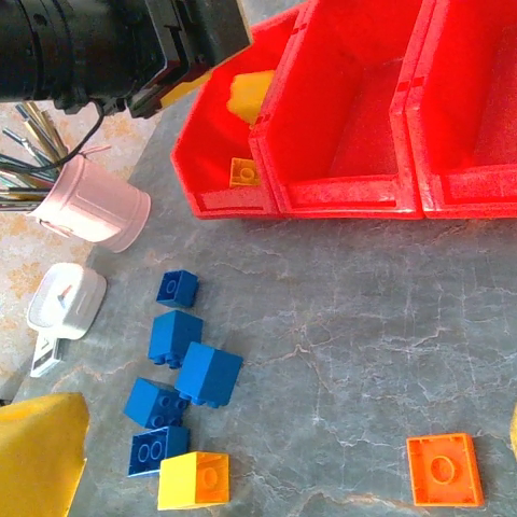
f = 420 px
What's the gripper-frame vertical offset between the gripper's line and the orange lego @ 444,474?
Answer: down 4.7 inches
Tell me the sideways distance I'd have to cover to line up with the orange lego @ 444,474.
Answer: right 2.9 inches
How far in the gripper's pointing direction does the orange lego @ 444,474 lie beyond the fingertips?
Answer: approx. 2.8 inches
